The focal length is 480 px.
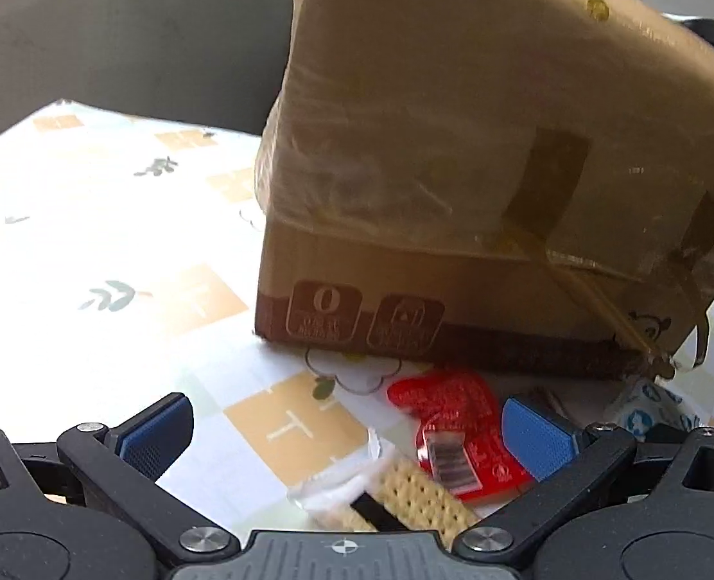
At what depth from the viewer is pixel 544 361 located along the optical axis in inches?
11.60

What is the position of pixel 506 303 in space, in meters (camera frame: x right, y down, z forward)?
(0.082, 0.008, 0.255)

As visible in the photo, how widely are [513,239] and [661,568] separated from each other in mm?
187

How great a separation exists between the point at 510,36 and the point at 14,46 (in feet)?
3.51

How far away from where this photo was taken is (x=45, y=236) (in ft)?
1.01

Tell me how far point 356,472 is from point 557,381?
0.539 feet

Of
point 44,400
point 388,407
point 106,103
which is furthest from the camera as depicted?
point 106,103

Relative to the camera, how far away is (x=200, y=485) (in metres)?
0.21

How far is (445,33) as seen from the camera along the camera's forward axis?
0.510 feet

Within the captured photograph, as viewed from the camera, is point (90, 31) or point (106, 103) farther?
point (106, 103)

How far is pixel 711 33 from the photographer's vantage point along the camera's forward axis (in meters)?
0.65

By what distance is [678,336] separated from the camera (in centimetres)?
28.2

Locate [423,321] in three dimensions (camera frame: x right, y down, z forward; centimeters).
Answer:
(3.7, 1.8, 26.6)

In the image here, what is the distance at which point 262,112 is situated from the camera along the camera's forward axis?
149.7cm

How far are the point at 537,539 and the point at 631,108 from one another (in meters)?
0.18

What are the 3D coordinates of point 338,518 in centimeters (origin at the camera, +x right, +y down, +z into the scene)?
(-0.8, 10.8, 20.8)

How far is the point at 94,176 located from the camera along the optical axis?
1.250 feet

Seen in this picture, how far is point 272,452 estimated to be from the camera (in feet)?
0.78

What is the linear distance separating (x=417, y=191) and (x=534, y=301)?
0.10m

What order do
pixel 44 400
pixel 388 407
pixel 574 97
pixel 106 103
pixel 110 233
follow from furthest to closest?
pixel 106 103 → pixel 110 233 → pixel 388 407 → pixel 44 400 → pixel 574 97

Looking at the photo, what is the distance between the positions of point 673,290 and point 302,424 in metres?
0.23

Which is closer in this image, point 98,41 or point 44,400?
point 44,400

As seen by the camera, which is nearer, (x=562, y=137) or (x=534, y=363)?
(x=562, y=137)
